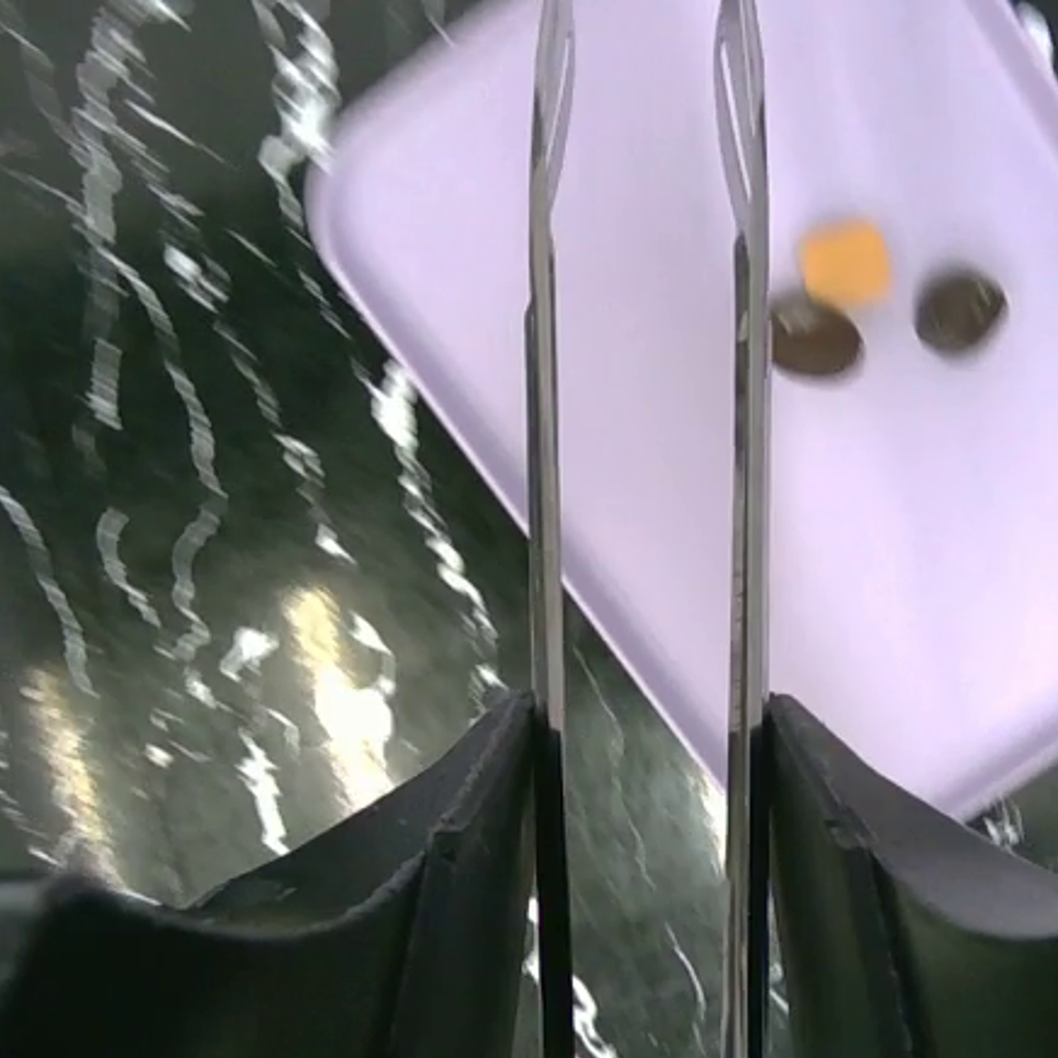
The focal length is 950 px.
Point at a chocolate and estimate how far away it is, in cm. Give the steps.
Pixel: (818, 340)
Edges: (772, 334), (860, 334)
Size in pixels = 860 - 772 = 88 px
Actual size ≈ 2.8 cm
Distance = focal length × actual size / size in pixels = 950 × 2.8 / 88 = 30.2 cm
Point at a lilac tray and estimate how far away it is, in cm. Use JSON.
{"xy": [1039, 583], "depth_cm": 33.2}
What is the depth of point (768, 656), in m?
0.333
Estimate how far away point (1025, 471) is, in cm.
32.6
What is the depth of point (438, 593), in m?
0.335
